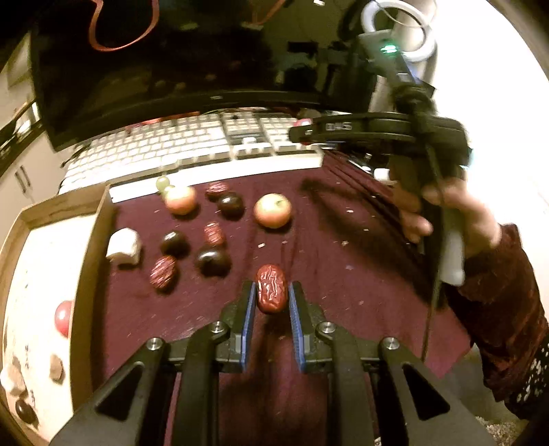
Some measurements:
[request] Estimate the distance from the camera to the maroon cloth.
[reply] I'd say 20.0 cm.
[request] How far is the wrinkled red date from where the picture was taken?
[reply] I'd estimate 11.6 cm.
[request] how wide the wrinkled red date is?
[reply] roughly 1.7 cm
[request] Estimate, in the real 3D scene, the distance from the pale block at [124, 246] to the maroon cloth at [343, 260].
[reply] ~20.7 cm
